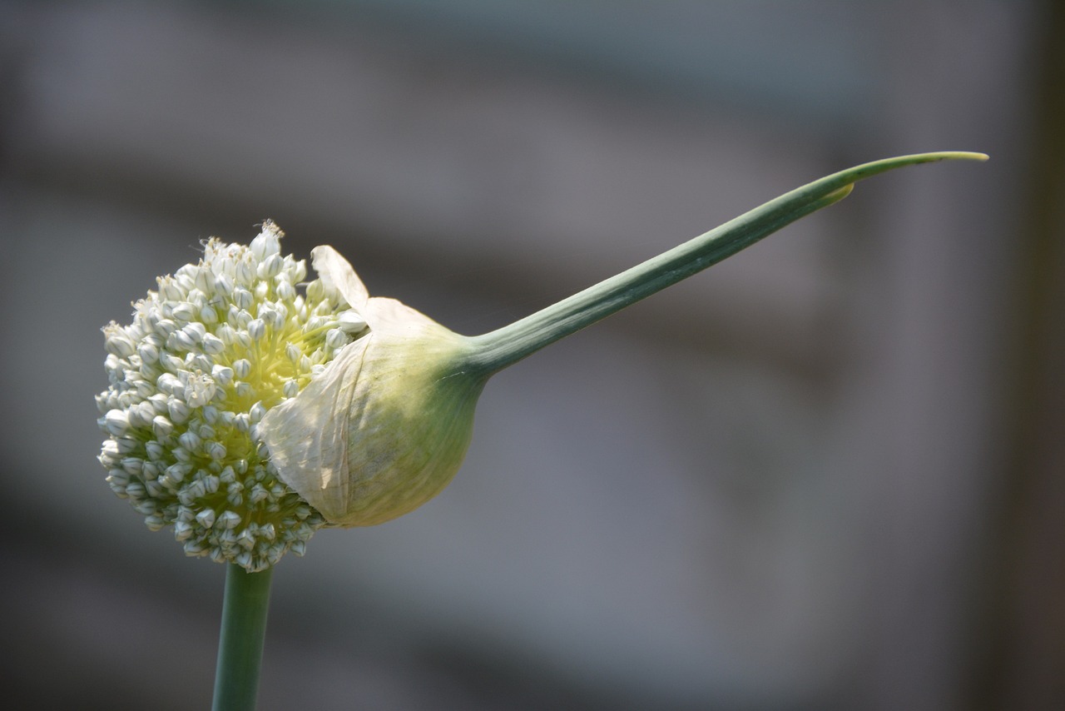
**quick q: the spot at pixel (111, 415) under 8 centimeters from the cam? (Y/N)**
N.

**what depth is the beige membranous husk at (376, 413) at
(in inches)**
6.7 inches.

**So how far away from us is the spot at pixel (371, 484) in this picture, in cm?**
17.0 centimeters.

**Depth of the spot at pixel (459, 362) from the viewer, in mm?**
177 millimeters.

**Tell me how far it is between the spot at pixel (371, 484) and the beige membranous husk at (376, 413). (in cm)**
1.2 centimeters.

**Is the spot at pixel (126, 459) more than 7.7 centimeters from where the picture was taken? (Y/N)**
Y.

